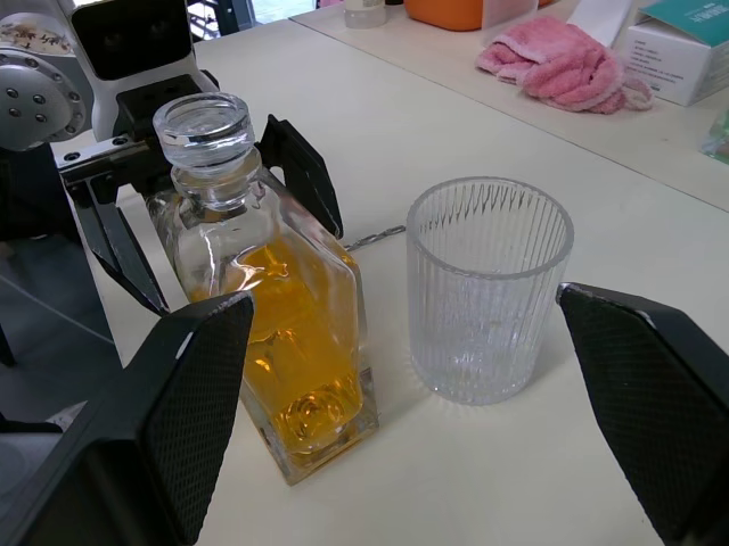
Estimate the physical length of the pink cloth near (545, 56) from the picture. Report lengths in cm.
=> 17.5
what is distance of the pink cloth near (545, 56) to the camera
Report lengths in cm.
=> 46.6
